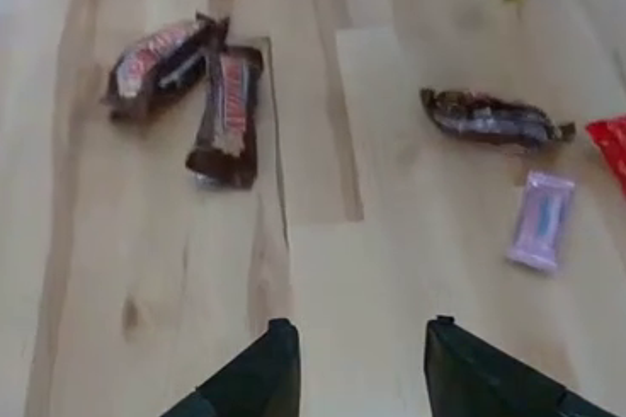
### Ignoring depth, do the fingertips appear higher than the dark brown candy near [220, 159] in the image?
no

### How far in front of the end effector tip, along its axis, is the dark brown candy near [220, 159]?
20.8 centimetres

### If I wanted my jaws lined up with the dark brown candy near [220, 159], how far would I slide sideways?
6.3 centimetres to the left

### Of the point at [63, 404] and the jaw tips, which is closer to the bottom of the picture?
the point at [63, 404]

